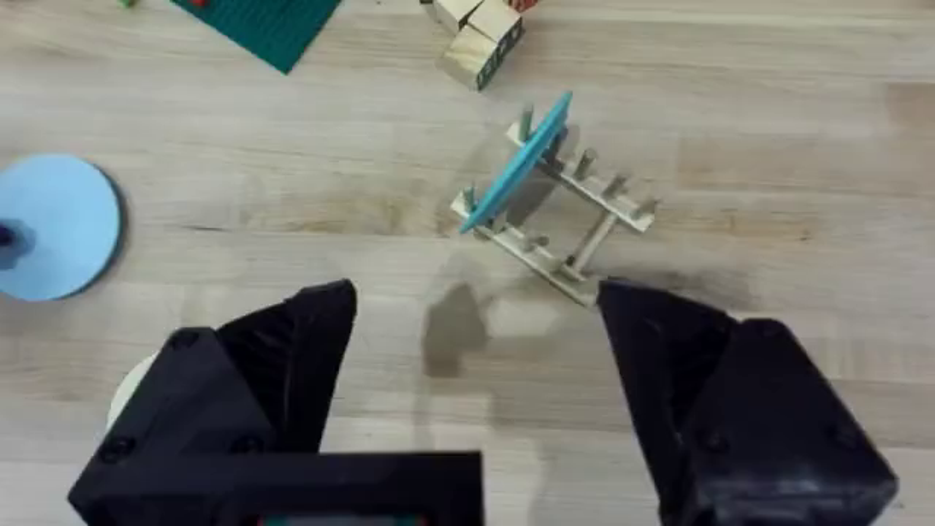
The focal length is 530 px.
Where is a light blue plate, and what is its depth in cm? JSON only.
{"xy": [56, 227], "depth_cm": 41.8}
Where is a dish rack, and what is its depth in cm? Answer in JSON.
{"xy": [573, 219], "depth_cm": 40.8}
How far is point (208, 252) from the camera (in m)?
0.414
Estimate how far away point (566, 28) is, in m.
0.429
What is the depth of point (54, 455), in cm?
39.7
